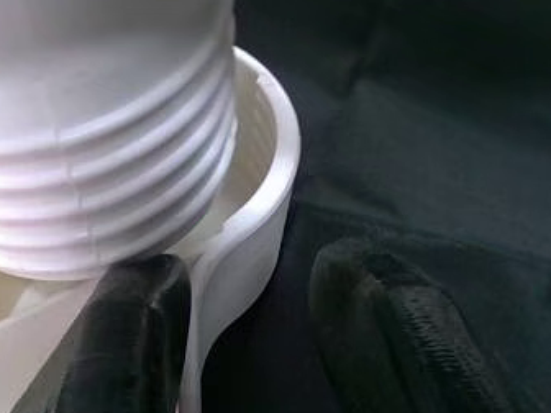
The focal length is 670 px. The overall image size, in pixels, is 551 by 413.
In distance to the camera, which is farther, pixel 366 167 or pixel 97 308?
pixel 366 167

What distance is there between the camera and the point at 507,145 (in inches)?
6.00

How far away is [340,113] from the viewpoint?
0.16m

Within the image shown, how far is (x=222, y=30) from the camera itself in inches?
3.05

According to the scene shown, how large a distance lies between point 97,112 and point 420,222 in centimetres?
8.6

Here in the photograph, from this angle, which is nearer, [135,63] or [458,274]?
[135,63]

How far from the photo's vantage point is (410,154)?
15.1cm

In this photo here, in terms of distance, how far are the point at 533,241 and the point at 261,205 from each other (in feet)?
0.21

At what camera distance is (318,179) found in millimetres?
148

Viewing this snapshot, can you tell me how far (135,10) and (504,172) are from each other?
0.338ft

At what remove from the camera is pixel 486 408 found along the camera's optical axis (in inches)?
2.46

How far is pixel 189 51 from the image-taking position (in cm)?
7.5

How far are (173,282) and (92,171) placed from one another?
0.02 m

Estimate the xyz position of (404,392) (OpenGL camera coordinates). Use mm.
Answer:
(12, -18, -65)

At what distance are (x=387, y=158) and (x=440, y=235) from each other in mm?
21

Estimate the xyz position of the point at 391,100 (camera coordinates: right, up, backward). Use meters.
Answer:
(0.026, 0.024, -0.158)

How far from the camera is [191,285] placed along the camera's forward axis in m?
0.09

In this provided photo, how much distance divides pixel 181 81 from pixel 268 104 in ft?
0.16

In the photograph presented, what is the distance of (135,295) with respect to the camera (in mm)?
75

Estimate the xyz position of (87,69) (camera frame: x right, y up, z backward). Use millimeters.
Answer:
(-20, 15, -71)

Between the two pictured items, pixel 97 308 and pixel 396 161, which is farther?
pixel 396 161
